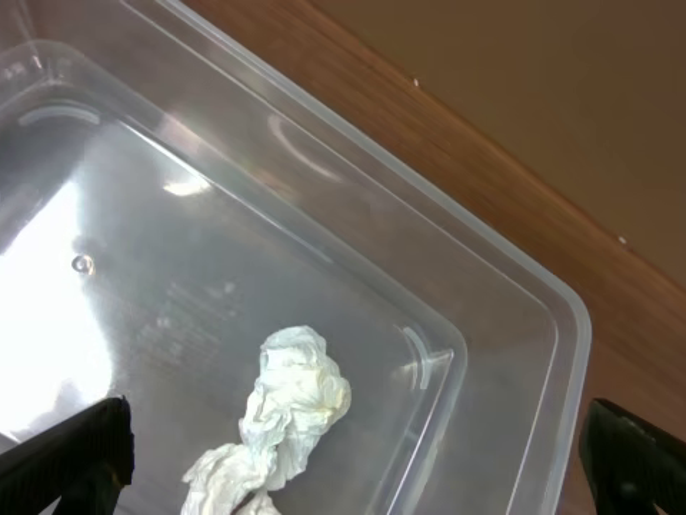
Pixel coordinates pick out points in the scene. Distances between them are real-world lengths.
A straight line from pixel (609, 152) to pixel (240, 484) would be 319 mm long.
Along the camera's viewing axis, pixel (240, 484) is 211 mm out.
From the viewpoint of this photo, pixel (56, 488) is 74 mm away.
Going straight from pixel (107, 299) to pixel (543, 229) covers 306 mm.
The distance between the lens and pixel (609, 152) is 326 mm.
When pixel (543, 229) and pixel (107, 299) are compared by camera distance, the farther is pixel (543, 229).
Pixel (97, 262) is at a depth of 246 mm.
